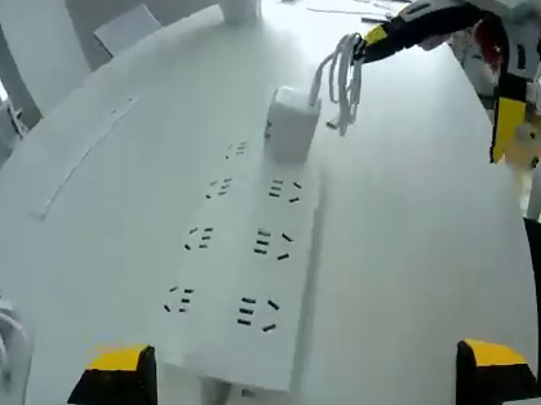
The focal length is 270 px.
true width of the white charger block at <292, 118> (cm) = 3
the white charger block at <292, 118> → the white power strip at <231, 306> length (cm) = 12
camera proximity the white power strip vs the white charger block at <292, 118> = white power strip
